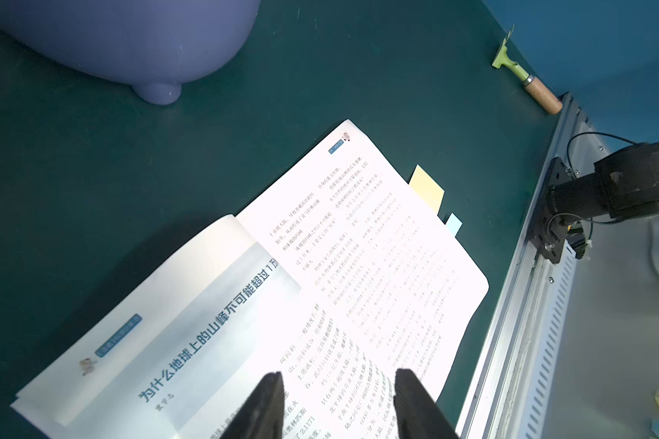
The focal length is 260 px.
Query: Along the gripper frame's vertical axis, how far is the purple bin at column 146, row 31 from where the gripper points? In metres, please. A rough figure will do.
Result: It's 0.11 metres up in the gripper's frame.
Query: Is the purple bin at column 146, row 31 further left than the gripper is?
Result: yep
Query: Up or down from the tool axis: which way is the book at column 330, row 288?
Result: Shift down.
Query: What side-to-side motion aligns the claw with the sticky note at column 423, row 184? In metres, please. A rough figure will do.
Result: From here, 0.10 metres to the right.
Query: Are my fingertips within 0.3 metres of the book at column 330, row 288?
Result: yep
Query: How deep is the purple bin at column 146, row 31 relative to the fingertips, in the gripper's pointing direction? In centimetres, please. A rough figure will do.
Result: I'd say 12 centimetres.
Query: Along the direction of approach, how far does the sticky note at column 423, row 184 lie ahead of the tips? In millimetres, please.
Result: 236 millimetres along the approach axis.
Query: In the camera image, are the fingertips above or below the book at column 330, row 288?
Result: In the camera image, the fingertips are below the book at column 330, row 288.
